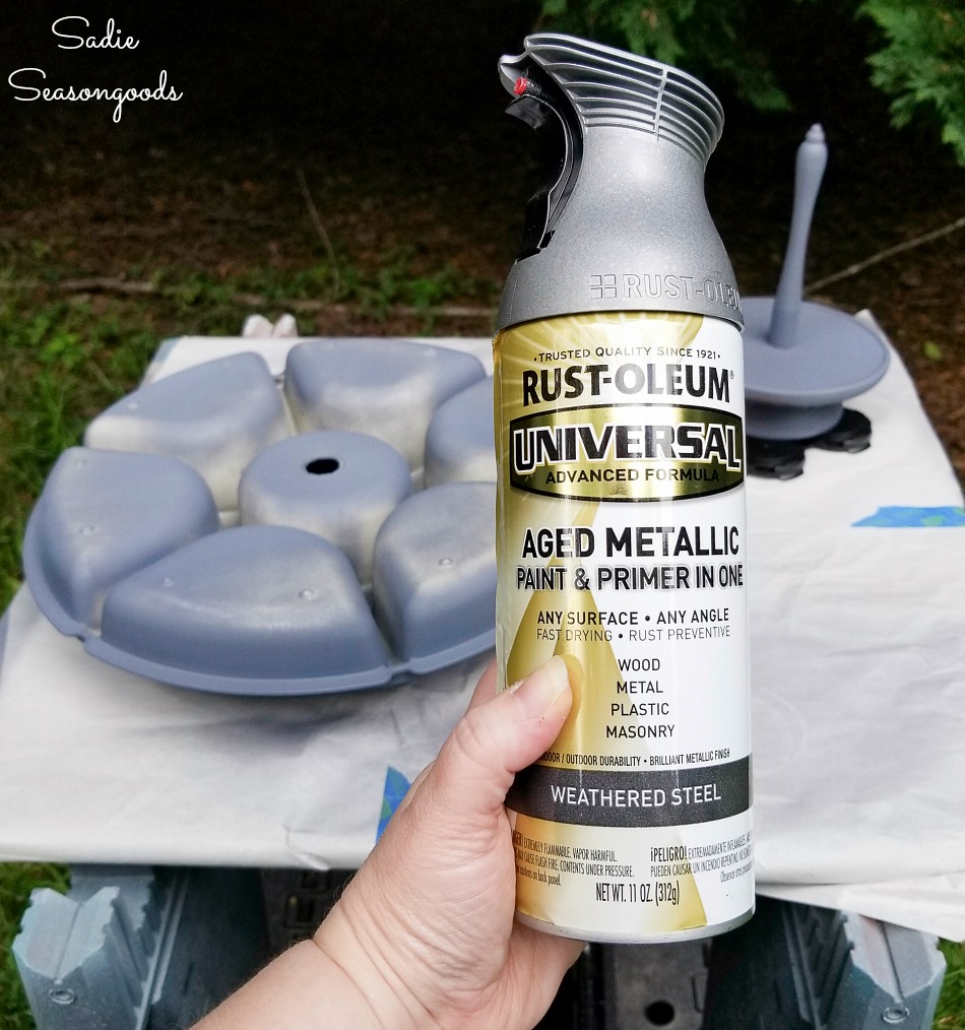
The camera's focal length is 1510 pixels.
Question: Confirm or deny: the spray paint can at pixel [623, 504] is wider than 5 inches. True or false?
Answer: false

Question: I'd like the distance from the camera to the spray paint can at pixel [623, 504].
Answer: approximately 15.8 inches

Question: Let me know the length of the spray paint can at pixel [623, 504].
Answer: approximately 9.4 inches

